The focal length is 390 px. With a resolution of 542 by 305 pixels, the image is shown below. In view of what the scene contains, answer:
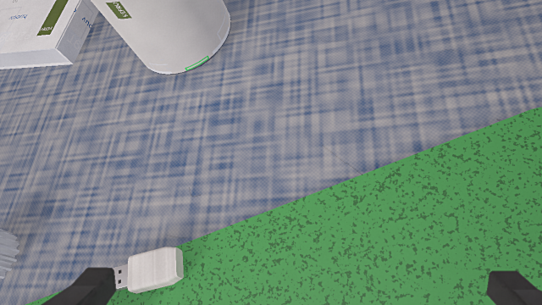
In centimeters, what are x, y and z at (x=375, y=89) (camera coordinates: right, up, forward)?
(6.1, 3.7, 23.1)

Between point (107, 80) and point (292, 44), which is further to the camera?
point (107, 80)

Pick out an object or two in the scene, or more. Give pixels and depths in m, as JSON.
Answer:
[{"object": "plug", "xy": [150, 270], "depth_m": 0.204}]

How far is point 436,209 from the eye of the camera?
188 millimetres

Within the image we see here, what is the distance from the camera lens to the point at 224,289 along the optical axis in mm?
199

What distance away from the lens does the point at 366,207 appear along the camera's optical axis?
0.198m

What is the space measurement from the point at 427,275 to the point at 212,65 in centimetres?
19.1

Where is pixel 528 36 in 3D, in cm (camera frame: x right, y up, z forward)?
(14.3, 6.5, 22.0)

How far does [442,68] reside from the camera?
0.226 metres

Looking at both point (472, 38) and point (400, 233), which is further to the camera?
point (472, 38)

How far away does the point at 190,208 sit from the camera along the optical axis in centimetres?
22.9

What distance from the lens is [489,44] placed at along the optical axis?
0.224 m

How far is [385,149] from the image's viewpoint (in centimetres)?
21.2

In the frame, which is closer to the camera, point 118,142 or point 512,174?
point 512,174

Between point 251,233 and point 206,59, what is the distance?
131 millimetres

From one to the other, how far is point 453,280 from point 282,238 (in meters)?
0.081

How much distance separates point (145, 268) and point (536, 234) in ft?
0.611

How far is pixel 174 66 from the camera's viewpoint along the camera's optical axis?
0.272 meters
